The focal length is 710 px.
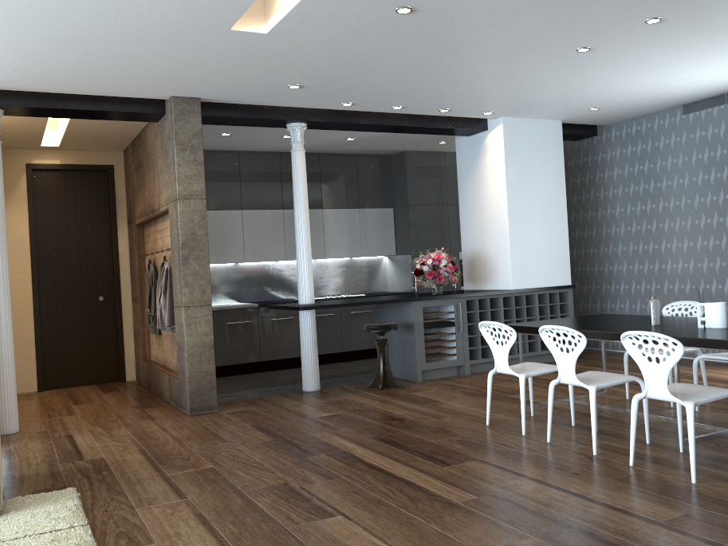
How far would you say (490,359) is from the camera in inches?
326

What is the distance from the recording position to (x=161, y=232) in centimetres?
784

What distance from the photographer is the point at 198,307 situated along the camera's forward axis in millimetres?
6673

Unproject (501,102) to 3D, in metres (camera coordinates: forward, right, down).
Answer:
(7.62, 1.49, -1.85)

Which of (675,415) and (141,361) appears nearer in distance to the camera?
(675,415)

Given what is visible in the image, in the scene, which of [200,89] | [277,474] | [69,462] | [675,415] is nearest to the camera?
[277,474]

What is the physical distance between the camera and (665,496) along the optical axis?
3.69m

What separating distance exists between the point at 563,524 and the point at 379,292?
7723mm

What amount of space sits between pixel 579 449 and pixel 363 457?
56.8 inches

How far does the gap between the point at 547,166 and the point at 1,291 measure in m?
6.15

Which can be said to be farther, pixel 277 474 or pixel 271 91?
pixel 271 91

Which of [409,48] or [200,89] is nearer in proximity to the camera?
[409,48]

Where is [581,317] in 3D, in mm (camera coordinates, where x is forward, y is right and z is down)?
(6357, 1960, 402)

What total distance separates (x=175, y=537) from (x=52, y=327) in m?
6.14

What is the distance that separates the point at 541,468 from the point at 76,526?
8.74 ft

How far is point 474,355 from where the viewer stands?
27.3 feet

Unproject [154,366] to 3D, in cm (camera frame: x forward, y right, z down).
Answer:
(810, -239, 106)

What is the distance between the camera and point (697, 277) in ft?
26.9

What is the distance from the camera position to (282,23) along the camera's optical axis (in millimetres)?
4851

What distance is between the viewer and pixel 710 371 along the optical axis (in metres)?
7.39

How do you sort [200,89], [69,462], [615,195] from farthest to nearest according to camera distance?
[615,195] → [200,89] → [69,462]

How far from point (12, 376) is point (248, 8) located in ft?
13.1

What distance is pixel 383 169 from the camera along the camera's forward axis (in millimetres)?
10679
